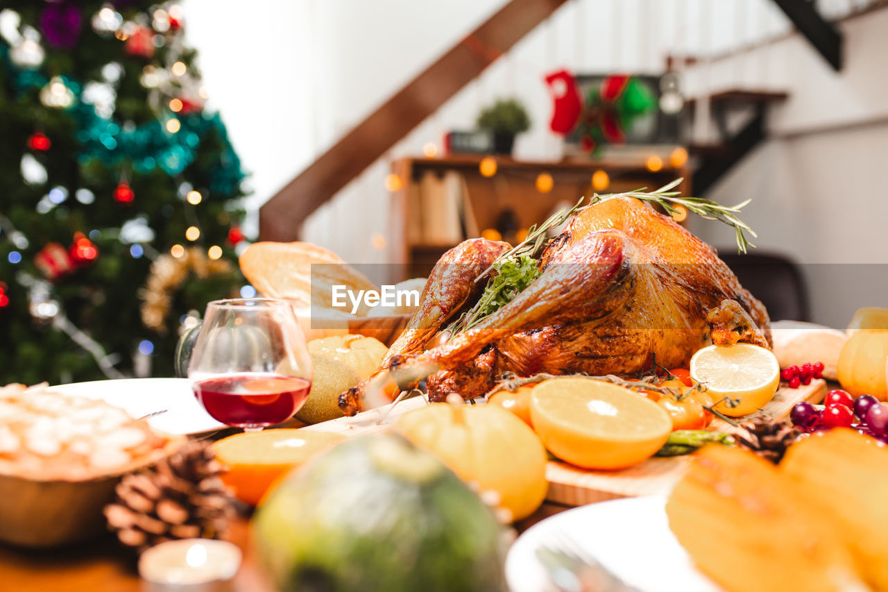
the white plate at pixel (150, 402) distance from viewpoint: 706 mm
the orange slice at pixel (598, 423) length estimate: 86 mm
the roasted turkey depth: 706 mm
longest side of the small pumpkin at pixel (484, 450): 85 mm
